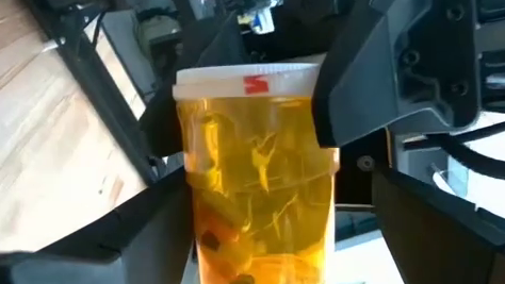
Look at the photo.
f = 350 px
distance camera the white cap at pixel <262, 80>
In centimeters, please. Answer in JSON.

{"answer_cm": 8.1}

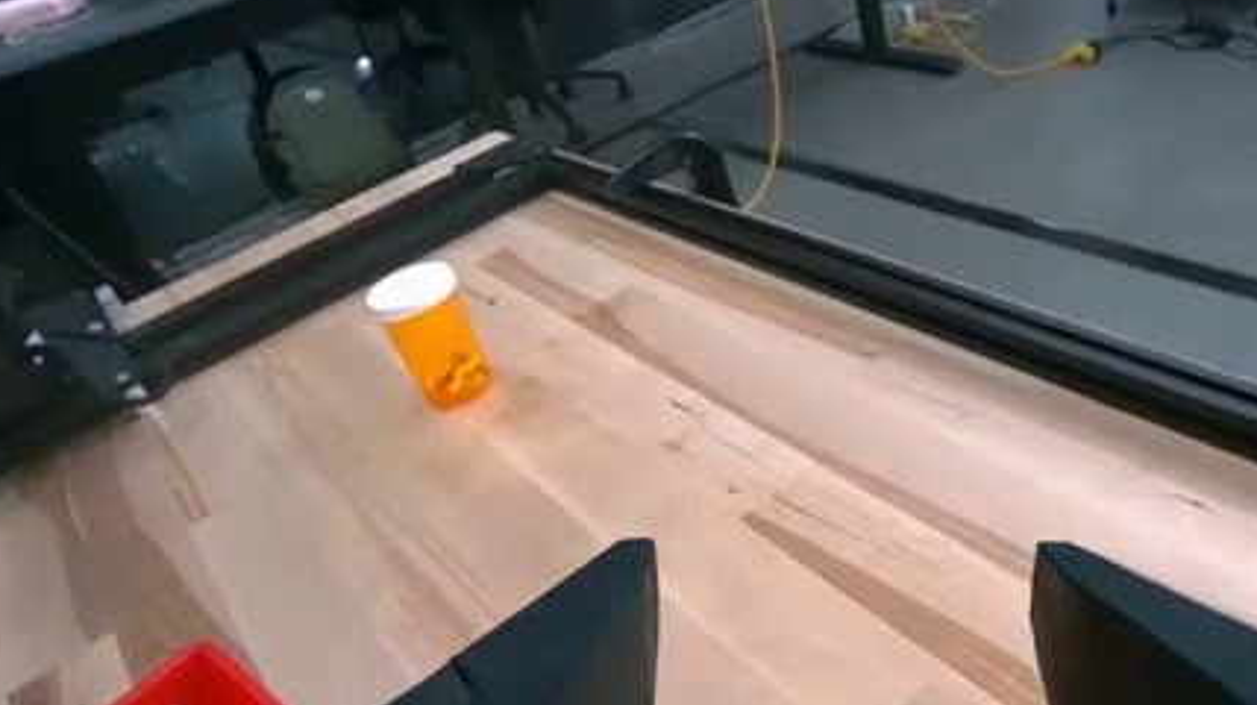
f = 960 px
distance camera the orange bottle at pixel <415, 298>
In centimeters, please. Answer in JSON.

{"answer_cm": 47.7}

